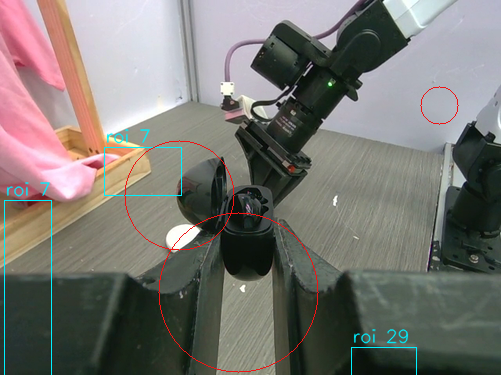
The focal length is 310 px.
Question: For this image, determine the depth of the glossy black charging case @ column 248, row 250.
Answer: 11.0 centimetres.

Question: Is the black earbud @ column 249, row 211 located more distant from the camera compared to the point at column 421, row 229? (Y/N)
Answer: N.

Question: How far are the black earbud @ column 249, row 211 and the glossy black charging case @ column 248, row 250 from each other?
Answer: 1.4 centimetres.

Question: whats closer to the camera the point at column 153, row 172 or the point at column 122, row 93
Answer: The point at column 153, row 172.

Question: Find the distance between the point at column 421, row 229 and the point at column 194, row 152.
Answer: 45.2 centimetres.

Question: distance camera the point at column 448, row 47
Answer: 60.8 centimetres.

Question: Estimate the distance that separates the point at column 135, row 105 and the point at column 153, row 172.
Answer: 30.9 centimetres.

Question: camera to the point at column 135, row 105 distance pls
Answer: 80.9 centimetres.

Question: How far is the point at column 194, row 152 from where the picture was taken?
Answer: 66.4 centimetres.

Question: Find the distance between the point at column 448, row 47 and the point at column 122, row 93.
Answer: 73.8 centimetres.

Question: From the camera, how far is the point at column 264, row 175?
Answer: 42.2 centimetres.

